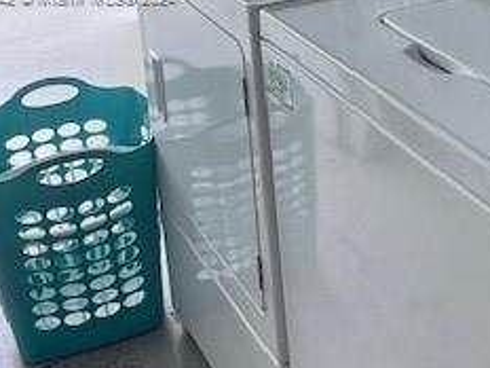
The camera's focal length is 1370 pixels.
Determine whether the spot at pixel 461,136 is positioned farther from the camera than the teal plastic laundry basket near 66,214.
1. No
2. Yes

1

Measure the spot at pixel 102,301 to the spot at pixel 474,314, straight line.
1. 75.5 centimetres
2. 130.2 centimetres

2

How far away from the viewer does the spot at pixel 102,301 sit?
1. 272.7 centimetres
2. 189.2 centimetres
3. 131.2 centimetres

1

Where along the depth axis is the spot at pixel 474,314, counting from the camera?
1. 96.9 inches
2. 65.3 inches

2

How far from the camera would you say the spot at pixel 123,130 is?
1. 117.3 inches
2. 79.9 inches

1

